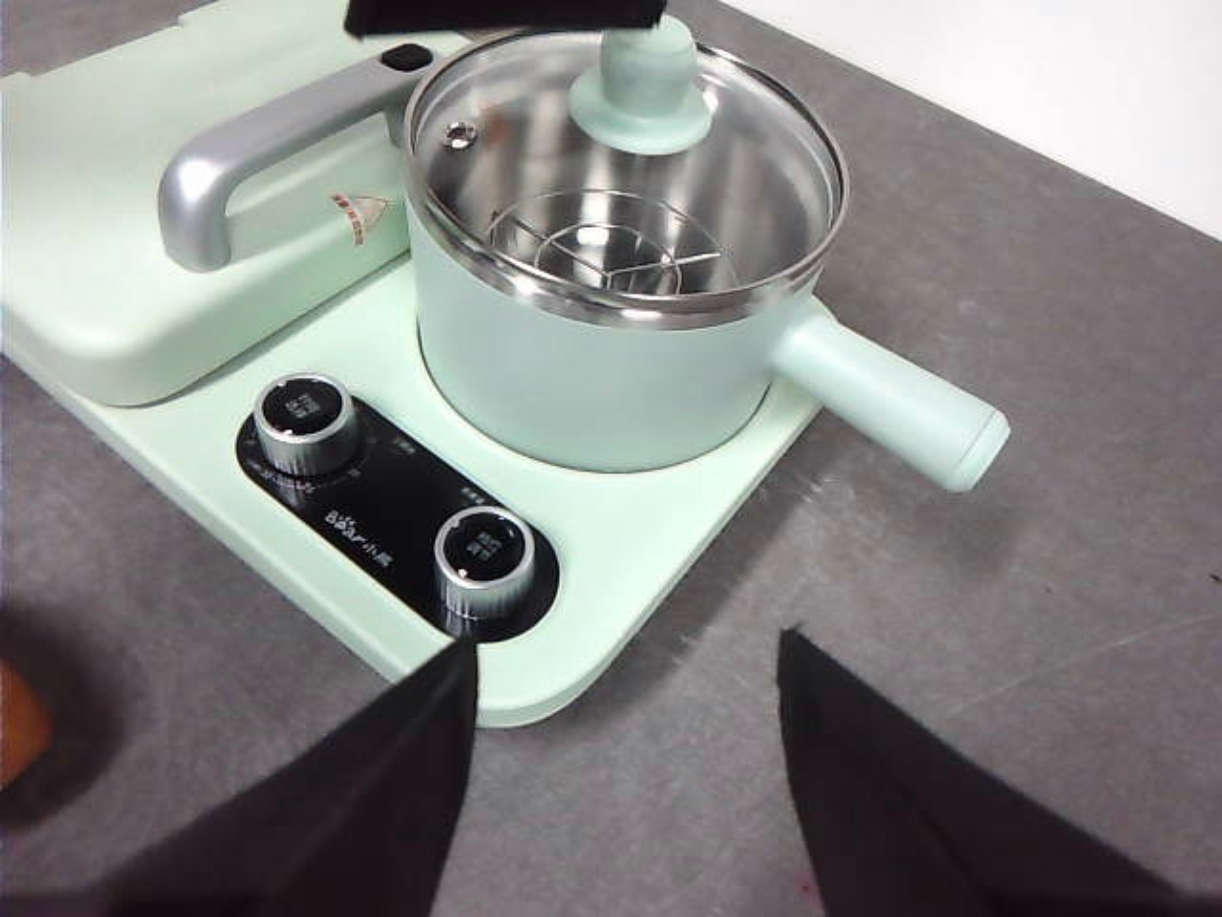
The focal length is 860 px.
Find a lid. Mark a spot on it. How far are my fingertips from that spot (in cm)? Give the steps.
Where the fingertips would meet: pixel (633, 662), depth ≈ 12.3 cm
Lid: pixel (541, 180), depth ≈ 34.7 cm
Ahead = object depth - fingertip depth = 34.7 - 12.3 = 22.4 cm
Right of the fingertips ≈ -3.5 cm
Down from the fingertips ≈ -14.0 cm
Distance = √(ahead² + right² + down²) = √(22.4² + (-3.5)² + (-14.0)²) = 26.6 cm
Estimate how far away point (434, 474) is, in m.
0.32
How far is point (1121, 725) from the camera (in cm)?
35.9
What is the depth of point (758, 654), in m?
0.35
